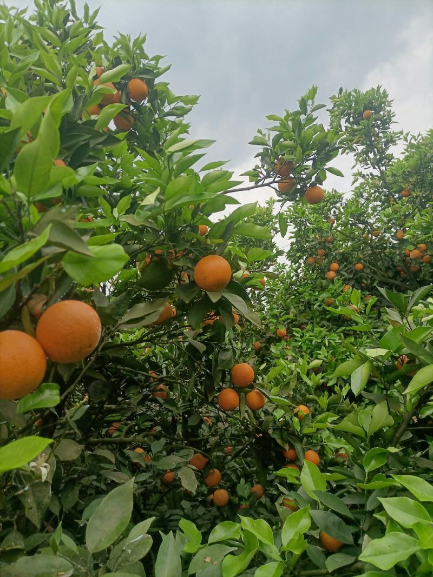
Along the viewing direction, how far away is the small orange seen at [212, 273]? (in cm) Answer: roughly 86.4 cm
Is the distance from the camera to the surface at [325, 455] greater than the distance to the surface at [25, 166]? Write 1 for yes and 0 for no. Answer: 1
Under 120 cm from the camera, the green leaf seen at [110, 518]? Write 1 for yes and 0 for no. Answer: 1
